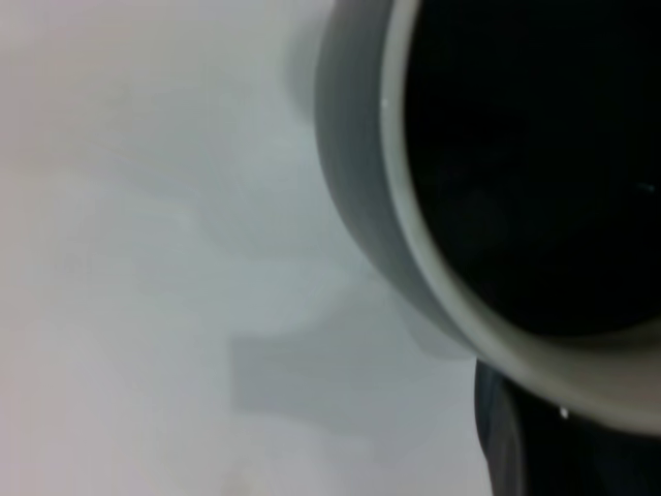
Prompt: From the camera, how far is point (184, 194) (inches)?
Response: I'd say 7 inches.

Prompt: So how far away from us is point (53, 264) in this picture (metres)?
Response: Somewhere near 0.18 metres.

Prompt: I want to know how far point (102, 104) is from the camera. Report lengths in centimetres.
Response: Point (102, 104) sits about 17 centimetres away.

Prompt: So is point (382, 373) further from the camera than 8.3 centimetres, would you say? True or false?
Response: True

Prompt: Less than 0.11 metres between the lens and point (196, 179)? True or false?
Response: False

